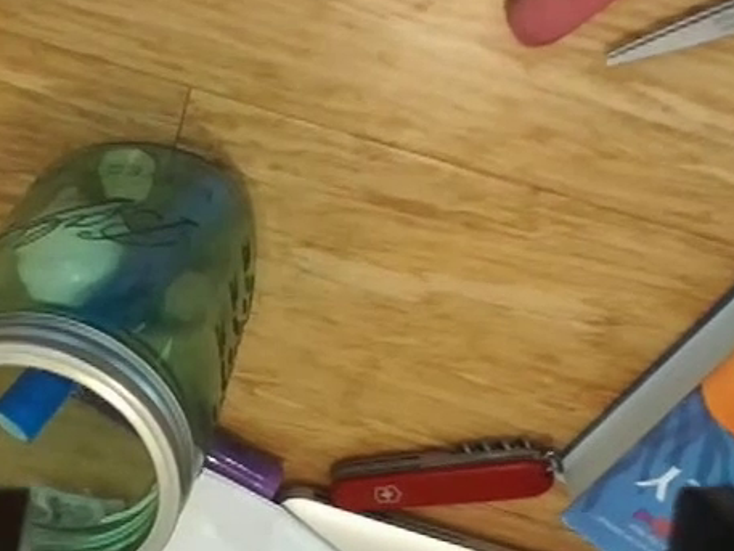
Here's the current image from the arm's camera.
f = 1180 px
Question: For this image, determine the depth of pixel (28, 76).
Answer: ~17.3 in.

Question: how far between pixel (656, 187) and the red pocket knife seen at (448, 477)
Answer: ~5.3 in.

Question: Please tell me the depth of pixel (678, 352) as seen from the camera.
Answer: ~18.6 in.

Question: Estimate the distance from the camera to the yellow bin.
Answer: I don't see the yellow bin anywhere in the frame.

